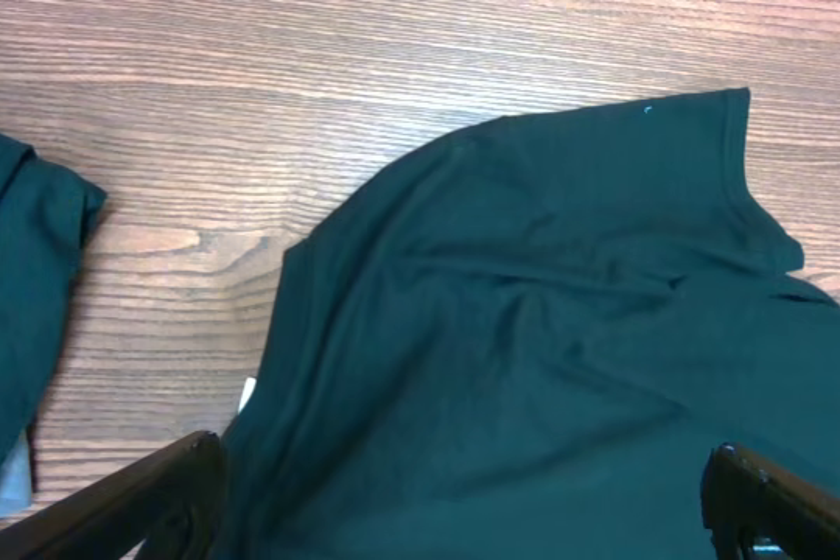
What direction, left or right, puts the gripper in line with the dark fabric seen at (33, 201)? left
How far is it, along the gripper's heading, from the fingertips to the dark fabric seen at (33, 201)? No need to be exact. 15 centimetres
